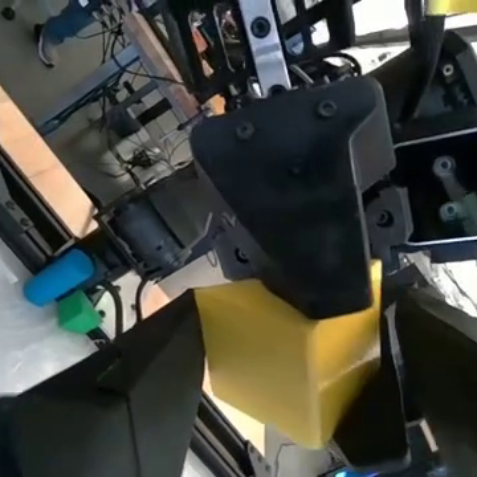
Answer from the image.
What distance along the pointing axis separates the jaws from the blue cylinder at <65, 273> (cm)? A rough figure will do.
27 centimetres
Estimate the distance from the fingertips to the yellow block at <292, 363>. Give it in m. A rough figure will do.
0.02 metres
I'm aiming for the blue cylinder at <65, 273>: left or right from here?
left
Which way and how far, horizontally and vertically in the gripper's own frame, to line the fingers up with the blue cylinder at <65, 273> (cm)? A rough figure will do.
left 19 centimetres and down 12 centimetres
